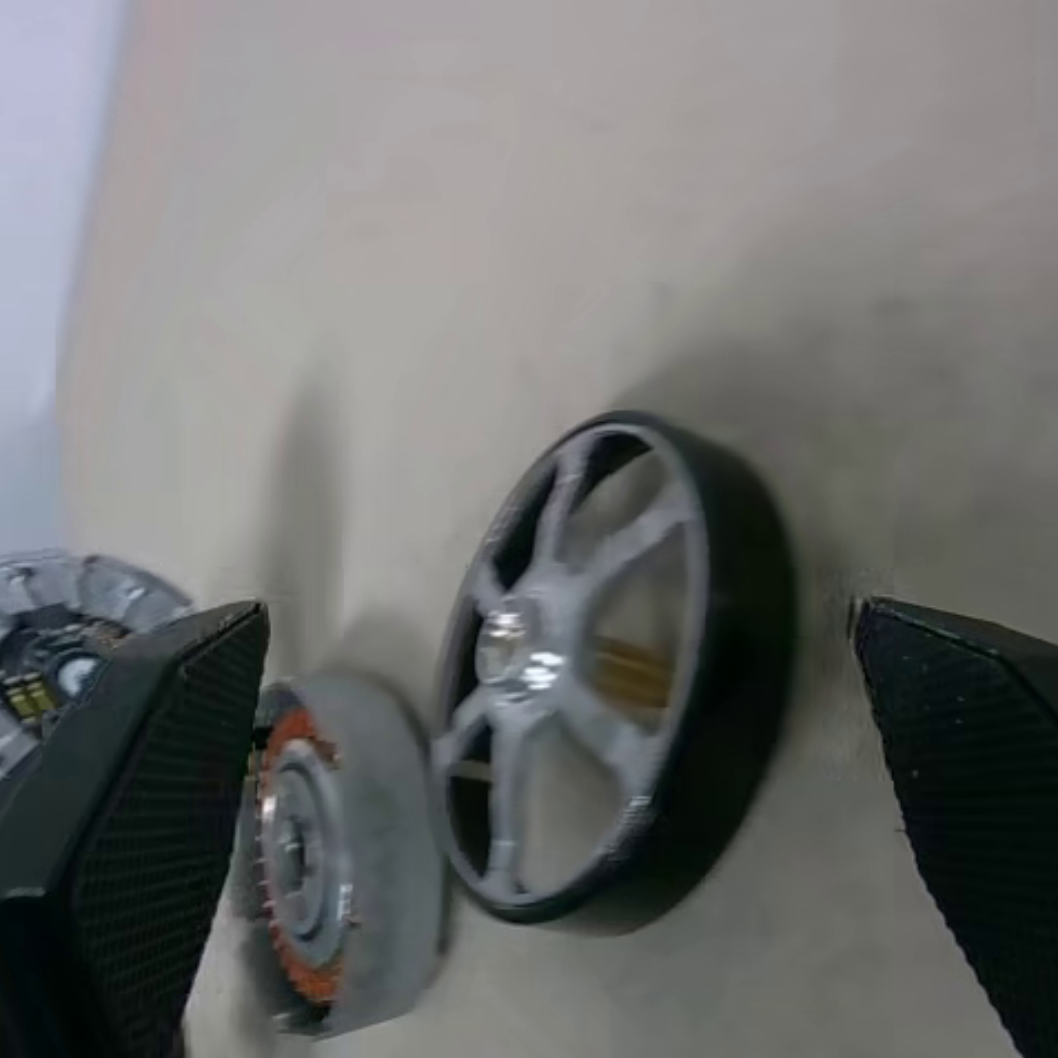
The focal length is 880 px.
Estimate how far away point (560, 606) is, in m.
0.134
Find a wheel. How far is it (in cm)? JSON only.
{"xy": [693, 693], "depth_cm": 10.5}
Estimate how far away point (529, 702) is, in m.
0.135
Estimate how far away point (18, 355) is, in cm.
74.0
